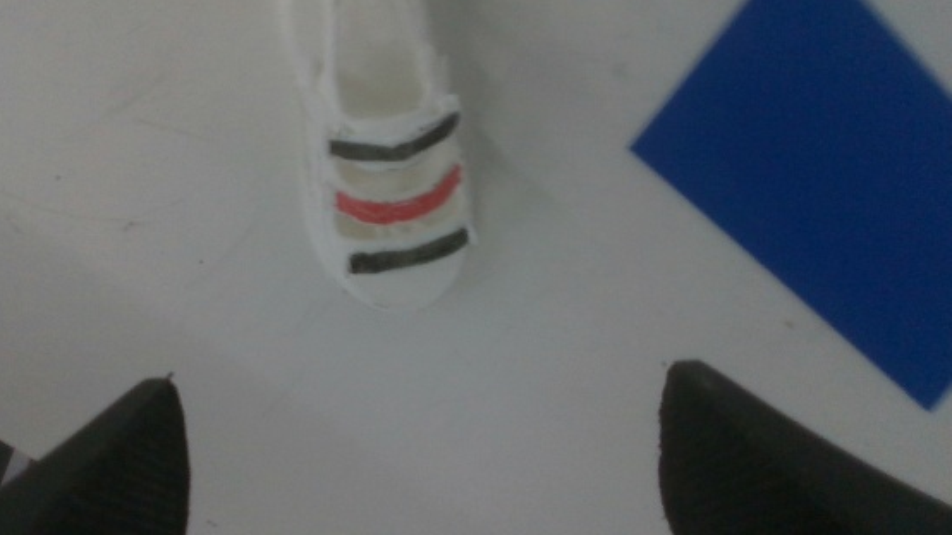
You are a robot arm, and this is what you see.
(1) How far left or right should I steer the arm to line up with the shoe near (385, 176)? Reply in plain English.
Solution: Around 0.009 meters to the left.
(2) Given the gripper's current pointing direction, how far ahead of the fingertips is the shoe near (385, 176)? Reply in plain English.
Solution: Around 0.133 meters forward.
